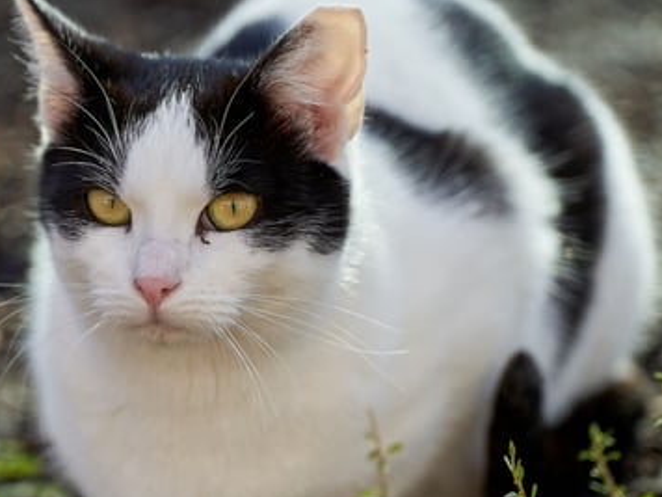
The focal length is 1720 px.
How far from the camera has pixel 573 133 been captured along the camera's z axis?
3351mm

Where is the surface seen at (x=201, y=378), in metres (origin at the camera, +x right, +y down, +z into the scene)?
(-0.20, 0.20, 2.66)

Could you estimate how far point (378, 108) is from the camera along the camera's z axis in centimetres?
305

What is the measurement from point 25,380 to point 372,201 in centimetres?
124

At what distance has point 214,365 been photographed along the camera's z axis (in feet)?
8.68

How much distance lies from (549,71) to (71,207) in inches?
50.8

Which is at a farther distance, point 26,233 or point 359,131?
point 26,233

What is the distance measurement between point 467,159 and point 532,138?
27 cm

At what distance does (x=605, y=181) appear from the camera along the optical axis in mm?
3401

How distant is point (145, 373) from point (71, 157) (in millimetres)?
355

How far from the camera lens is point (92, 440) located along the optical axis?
2.78m

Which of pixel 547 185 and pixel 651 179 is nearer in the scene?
pixel 547 185

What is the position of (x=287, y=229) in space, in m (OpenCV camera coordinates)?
(-0.06, -0.03, 2.53)

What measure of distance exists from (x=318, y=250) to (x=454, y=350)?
0.48 m

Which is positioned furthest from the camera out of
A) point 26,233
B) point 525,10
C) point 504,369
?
point 525,10

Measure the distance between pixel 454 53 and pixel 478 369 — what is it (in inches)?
24.8

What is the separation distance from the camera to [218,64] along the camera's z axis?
2.65m

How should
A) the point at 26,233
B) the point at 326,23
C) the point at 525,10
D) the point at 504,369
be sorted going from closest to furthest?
the point at 326,23 < the point at 504,369 < the point at 26,233 < the point at 525,10

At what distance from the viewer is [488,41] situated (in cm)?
336

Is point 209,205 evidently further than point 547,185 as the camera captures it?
No

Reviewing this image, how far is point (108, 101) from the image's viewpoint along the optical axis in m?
2.56

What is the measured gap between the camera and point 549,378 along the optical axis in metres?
3.24

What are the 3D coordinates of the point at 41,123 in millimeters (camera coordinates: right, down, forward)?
(-461, -199, 2717)
